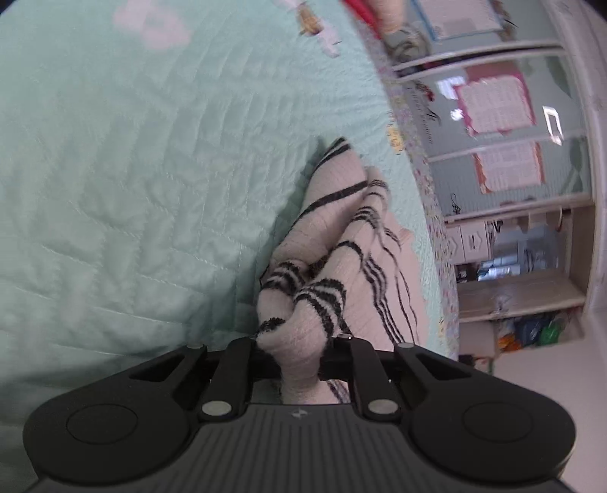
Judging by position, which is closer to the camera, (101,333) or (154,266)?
(101,333)

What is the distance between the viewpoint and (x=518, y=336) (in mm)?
2125

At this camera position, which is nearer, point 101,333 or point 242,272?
point 101,333

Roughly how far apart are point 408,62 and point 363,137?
1.918m

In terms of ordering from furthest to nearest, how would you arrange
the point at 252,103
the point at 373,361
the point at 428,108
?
the point at 428,108
the point at 252,103
the point at 373,361

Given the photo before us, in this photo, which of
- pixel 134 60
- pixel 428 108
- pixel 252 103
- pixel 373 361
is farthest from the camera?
pixel 428 108

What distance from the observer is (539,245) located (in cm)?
223.1

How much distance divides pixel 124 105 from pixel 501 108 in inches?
93.00

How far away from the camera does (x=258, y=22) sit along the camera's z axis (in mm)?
203

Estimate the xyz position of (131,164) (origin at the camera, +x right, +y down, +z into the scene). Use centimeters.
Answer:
(-7.8, -4.3, 11.0)

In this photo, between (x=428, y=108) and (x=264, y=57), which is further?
(x=428, y=108)

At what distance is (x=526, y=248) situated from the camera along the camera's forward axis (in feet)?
7.641

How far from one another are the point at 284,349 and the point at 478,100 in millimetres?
2317

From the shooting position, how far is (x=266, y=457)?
4.5cm

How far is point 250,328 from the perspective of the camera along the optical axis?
162 mm

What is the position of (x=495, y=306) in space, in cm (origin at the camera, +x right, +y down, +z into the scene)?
(197.8, 49.6, 231.4)

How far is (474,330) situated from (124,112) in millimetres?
3088

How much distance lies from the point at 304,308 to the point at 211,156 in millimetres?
106

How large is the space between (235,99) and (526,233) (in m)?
2.896

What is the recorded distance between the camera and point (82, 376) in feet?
0.256

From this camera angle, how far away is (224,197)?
160mm

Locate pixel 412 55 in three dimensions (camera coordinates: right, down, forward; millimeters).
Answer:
(850, -1512, 1594)

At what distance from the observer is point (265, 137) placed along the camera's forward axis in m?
0.199
